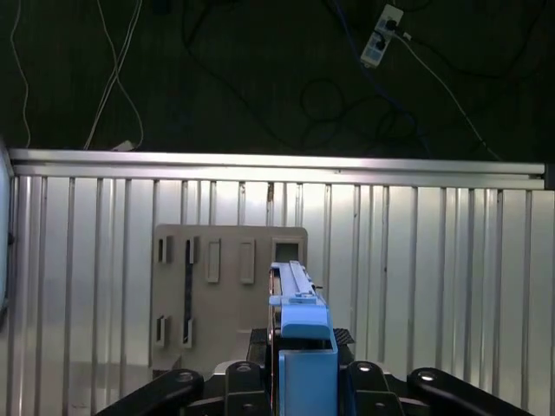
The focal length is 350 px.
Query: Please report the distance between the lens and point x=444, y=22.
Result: 129.5 centimeters
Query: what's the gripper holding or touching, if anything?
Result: a light blue part
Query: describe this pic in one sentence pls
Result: A black gripper with a light blue part between its fingers is over a slatted metal surface with a grey slotted plate on it, and cables and a white power strip lie on the dark floor beyond.
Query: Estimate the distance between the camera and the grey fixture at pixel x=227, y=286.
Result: 46.5 centimeters
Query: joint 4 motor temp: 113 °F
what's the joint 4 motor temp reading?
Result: Joint 4 motor temp reads 113 °F.
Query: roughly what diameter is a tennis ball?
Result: about 6.7 cm
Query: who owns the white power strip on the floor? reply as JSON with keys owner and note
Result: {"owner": null, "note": "can't tell who owns it from a photo"}
